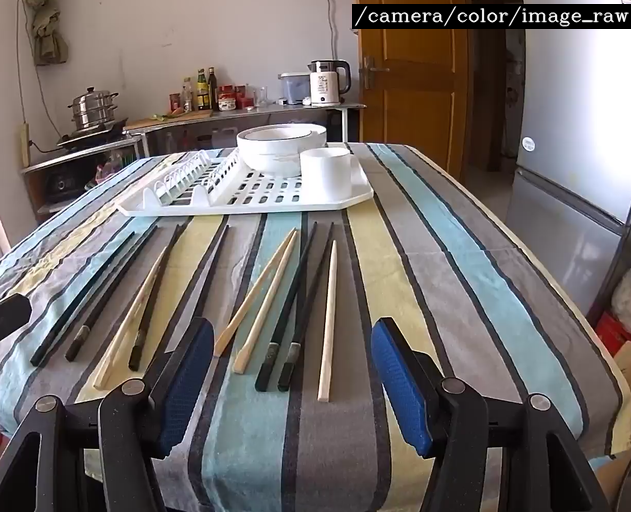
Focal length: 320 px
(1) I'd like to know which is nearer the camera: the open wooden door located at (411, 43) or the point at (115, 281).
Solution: the point at (115, 281)
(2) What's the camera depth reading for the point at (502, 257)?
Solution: about 12.4 inches
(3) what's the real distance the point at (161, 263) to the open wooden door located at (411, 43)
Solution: about 70.5 inches
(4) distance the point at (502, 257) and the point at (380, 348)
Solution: about 11.1 inches
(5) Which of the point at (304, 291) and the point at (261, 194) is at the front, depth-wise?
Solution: the point at (304, 291)
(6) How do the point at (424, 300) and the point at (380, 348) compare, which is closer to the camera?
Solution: the point at (380, 348)
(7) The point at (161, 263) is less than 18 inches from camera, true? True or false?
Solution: true
